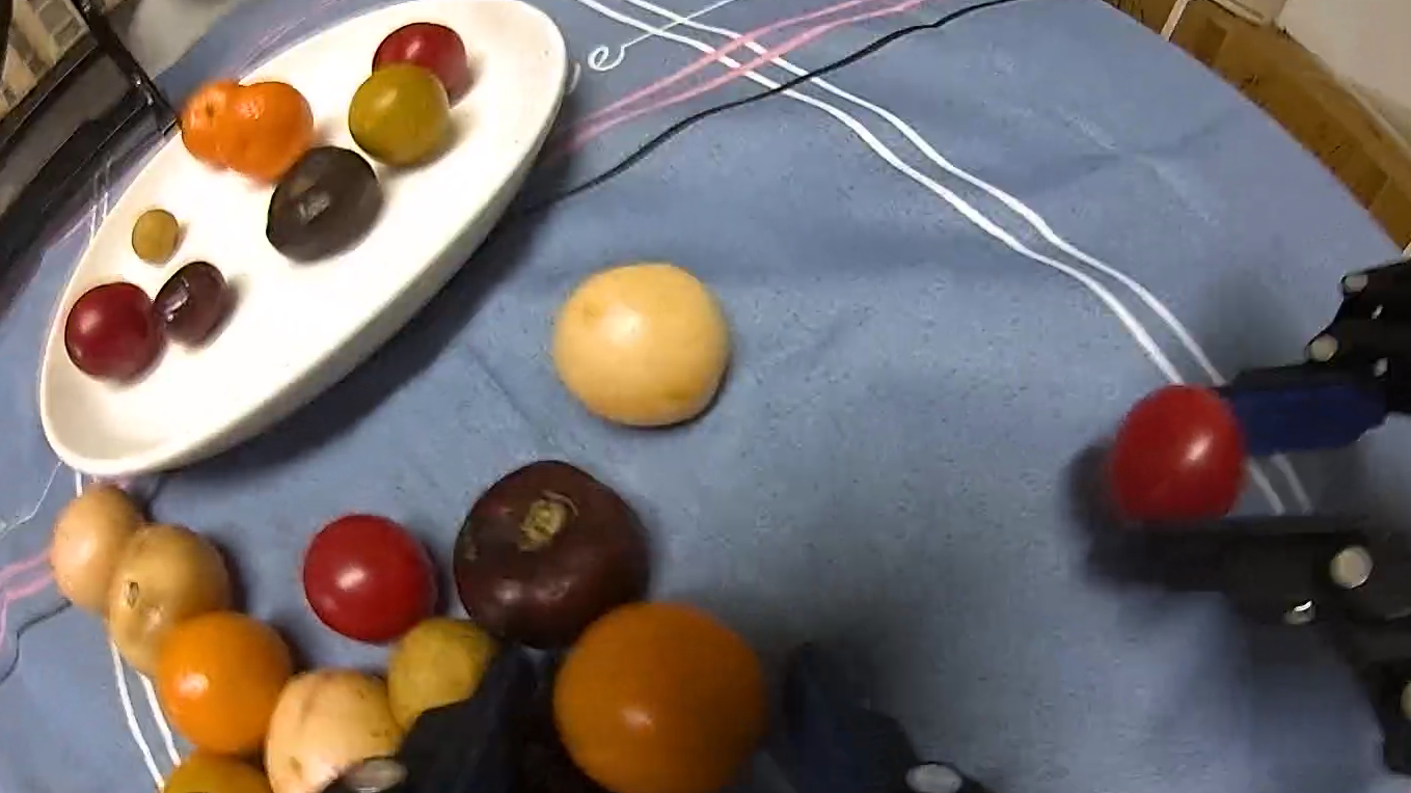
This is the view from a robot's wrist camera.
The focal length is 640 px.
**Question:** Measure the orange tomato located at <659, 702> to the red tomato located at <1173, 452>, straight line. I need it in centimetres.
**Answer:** approximately 10.3 centimetres

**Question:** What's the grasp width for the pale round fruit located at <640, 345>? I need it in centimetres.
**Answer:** approximately 4.0 centimetres

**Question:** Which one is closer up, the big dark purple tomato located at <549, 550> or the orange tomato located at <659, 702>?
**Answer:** the orange tomato

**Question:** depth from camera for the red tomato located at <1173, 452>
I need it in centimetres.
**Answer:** approximately 8.8 centimetres

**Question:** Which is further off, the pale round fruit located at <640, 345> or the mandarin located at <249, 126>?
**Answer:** the mandarin

